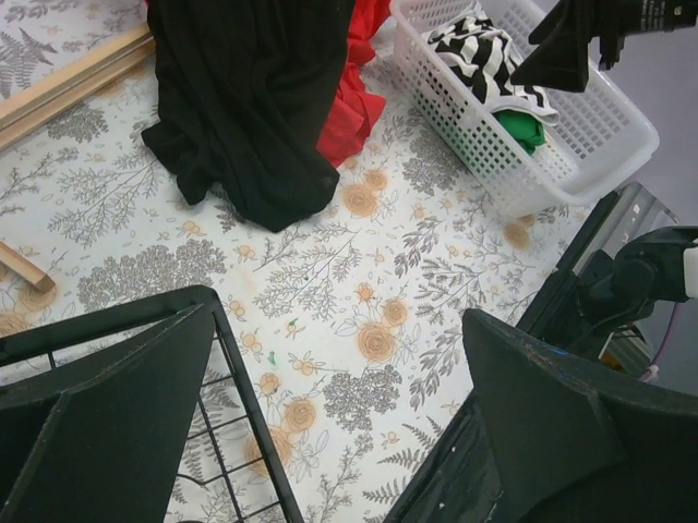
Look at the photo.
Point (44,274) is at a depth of 350 mm.
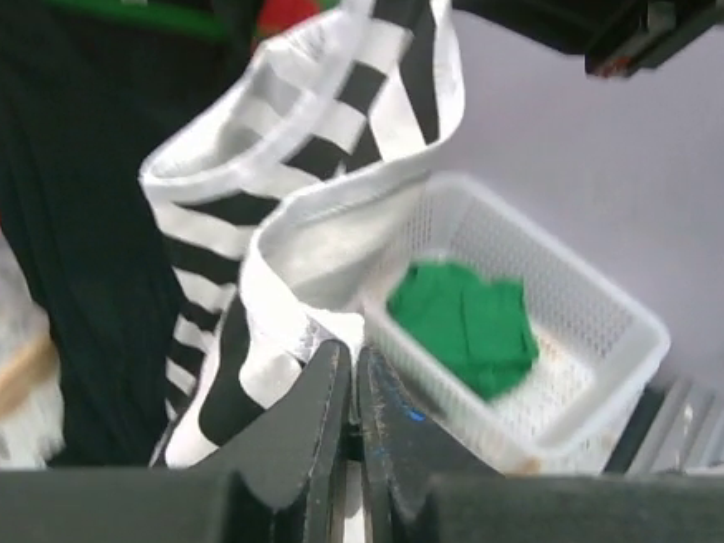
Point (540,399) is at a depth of 755 mm.
